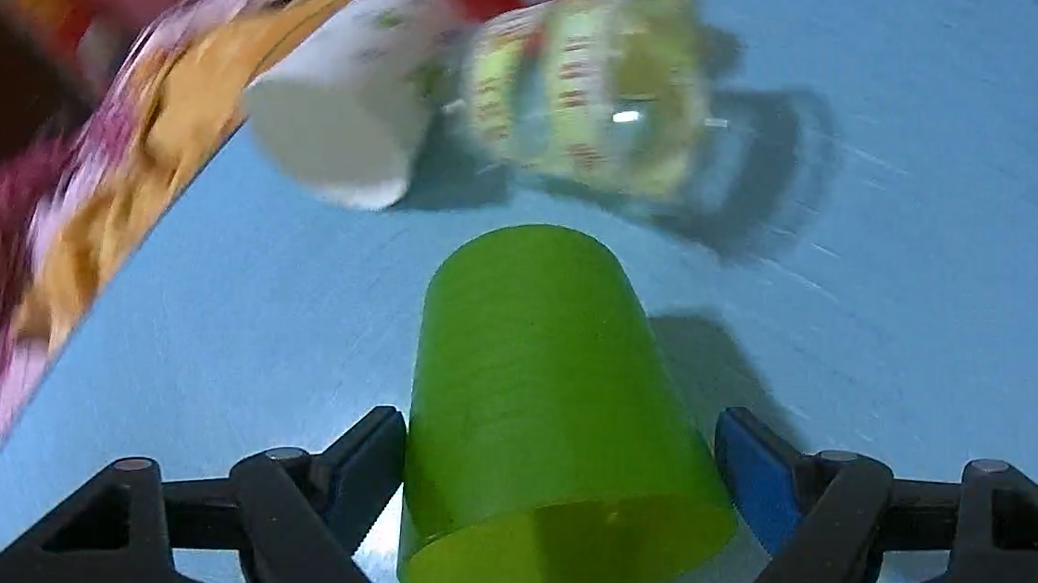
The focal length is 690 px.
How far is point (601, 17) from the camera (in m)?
0.185
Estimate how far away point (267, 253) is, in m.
0.272
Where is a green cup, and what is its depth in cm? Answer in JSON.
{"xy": [561, 477], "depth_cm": 11.8}
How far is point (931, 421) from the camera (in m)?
0.167
